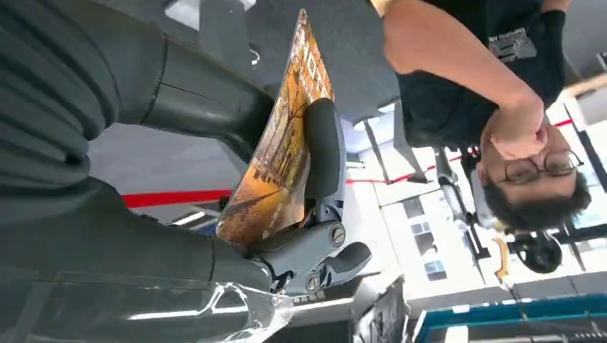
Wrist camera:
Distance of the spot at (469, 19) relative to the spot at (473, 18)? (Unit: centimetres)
Around 0.9 centimetres

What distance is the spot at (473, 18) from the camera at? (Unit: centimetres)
Around 71.2 centimetres

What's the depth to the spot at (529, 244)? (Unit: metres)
Around 1.683 metres

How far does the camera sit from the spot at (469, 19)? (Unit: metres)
Around 0.717 metres

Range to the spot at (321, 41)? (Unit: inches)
Around 77.8 inches

